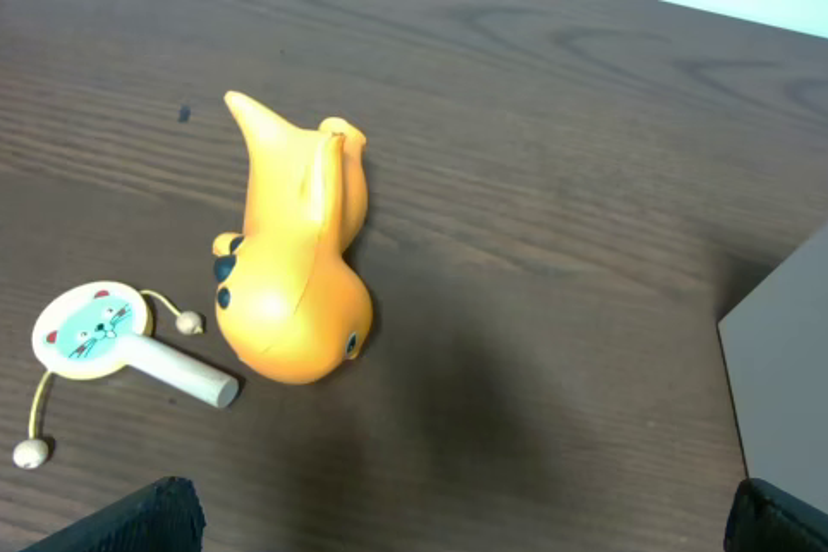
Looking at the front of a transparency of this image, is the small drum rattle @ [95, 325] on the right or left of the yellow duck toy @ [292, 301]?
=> left
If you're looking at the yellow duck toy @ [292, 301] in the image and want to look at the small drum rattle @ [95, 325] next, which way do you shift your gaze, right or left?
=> left
